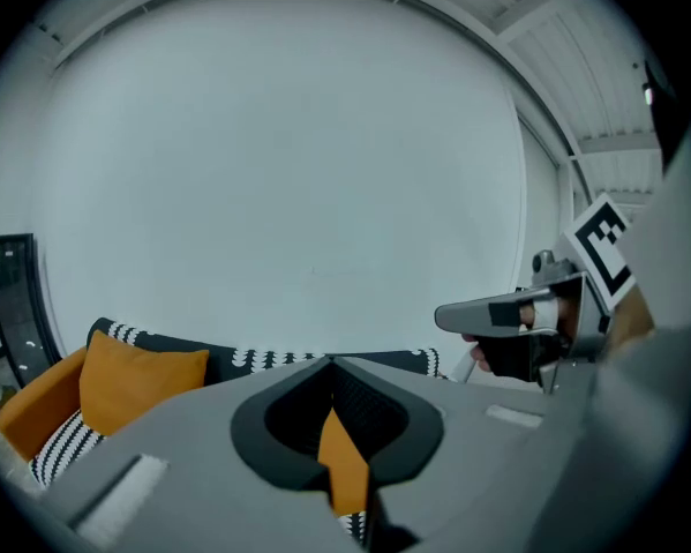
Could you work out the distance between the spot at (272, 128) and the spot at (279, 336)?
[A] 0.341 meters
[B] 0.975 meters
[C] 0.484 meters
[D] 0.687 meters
D
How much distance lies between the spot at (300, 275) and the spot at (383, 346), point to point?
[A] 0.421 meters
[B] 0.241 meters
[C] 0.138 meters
A
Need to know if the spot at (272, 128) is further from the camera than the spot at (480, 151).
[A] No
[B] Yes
A
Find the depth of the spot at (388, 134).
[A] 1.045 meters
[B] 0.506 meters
B
